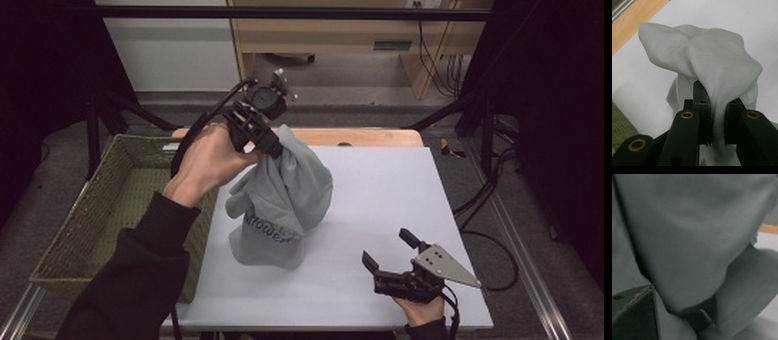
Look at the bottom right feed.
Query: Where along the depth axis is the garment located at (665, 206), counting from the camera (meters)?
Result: ~0.226 meters
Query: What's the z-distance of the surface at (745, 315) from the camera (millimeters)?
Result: ~265 millimeters
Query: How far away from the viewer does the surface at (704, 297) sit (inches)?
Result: ~10.1 inches
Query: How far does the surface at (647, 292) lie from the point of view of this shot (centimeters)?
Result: ~9.1 centimeters
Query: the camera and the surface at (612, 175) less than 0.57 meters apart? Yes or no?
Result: Yes
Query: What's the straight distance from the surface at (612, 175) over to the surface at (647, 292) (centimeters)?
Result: ~15.9 centimeters
